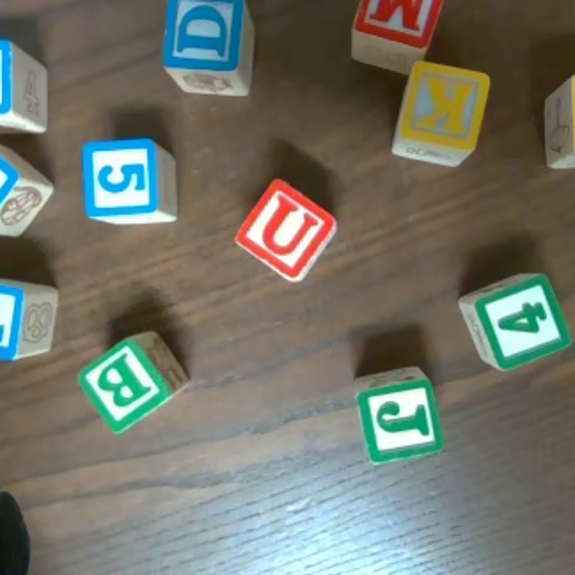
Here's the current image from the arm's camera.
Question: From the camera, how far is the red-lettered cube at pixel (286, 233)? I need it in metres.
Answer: 0.228 m

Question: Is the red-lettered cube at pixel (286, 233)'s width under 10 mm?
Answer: Nope

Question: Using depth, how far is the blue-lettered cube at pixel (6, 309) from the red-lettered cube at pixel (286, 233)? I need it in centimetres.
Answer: 12.0 cm

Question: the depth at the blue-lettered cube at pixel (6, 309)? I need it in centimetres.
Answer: 23.7 cm

